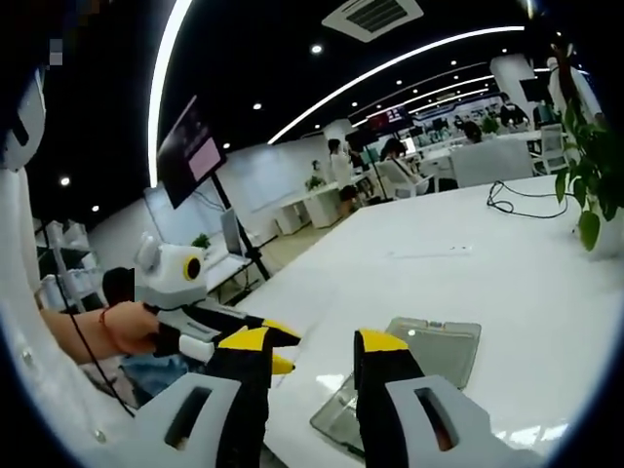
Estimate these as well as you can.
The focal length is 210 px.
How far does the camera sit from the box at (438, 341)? Approximately 0.245 m.
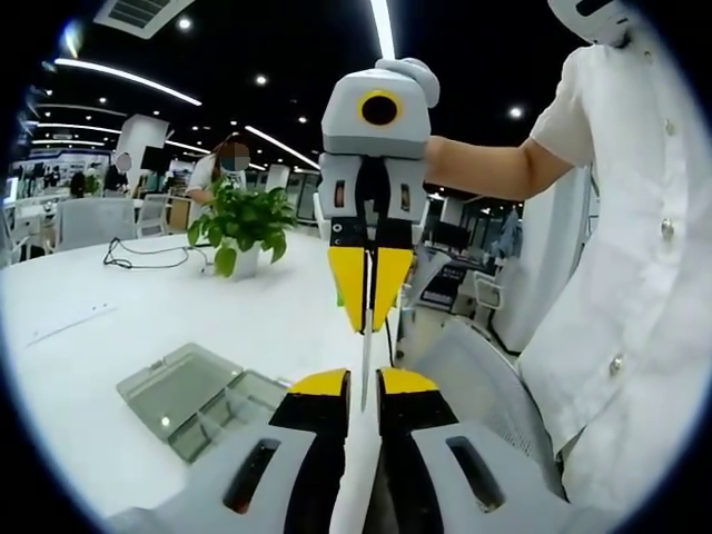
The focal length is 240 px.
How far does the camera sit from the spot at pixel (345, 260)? Approximately 0.127 m.
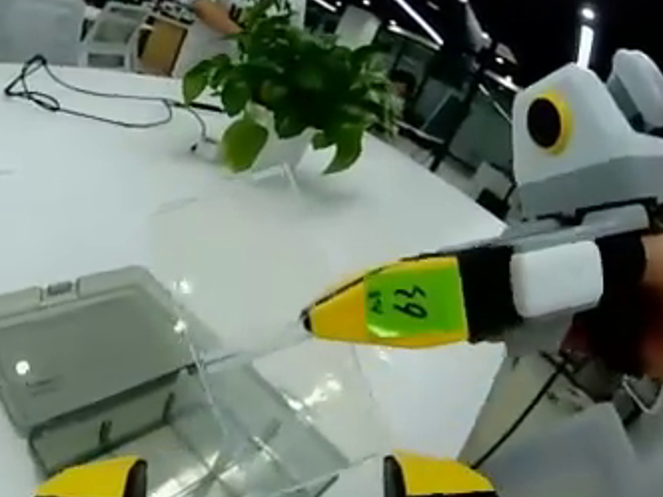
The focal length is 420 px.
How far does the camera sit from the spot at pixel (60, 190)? Approximately 0.416 m.
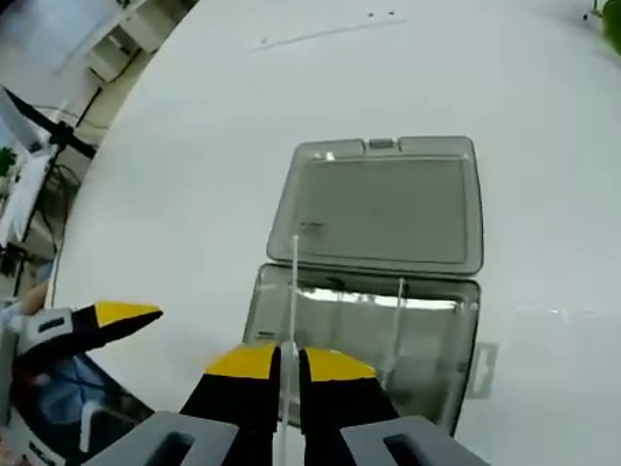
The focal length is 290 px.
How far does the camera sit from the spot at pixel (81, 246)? Approximately 0.443 m.
